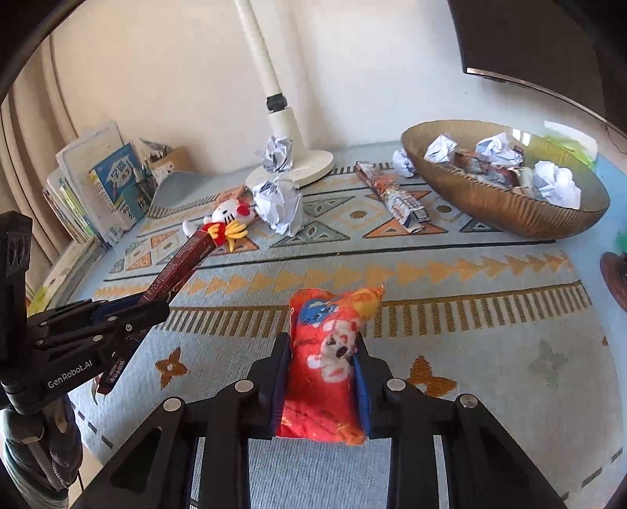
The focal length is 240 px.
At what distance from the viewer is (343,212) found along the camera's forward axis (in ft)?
0.900

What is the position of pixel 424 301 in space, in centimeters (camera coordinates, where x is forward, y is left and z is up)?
(16.8, -8.1, -1.8)

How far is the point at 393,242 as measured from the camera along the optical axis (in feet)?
0.718

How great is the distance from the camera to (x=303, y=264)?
0.748 feet

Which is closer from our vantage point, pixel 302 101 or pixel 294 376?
pixel 294 376

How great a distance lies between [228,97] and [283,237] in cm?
37.5

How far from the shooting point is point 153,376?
174 millimetres

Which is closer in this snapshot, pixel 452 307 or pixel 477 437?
pixel 477 437

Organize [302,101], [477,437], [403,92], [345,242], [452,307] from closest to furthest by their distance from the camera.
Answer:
1. [477,437]
2. [452,307]
3. [345,242]
4. [403,92]
5. [302,101]

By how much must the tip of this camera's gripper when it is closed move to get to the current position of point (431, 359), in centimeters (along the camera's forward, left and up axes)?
(0.7, -7.3, -1.6)

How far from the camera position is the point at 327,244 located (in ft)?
0.785

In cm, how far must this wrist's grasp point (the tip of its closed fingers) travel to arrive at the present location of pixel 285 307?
7.4

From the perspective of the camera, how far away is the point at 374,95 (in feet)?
1.133

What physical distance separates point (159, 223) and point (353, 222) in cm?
41.8

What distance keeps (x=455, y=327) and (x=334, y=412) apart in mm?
110

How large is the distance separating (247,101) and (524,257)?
0.524 metres

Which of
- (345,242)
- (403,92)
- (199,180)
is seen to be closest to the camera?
(345,242)

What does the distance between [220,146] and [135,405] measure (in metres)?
0.522

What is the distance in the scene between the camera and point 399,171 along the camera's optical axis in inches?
11.75

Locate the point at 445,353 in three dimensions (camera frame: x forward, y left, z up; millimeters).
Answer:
(136, -84, -49)

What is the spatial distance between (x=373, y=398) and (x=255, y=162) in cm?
53.5

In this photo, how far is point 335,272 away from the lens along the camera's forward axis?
0.691 ft

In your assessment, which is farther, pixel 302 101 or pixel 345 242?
pixel 302 101

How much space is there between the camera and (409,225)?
0.222 meters

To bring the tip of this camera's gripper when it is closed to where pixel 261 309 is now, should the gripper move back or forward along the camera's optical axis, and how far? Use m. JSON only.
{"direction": "forward", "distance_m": 0.072}

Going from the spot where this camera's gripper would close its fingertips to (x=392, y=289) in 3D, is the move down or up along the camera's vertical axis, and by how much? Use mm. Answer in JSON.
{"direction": "up", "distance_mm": 27}

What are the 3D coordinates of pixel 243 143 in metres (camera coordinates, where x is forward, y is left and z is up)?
(0.454, 0.158, 0.295)
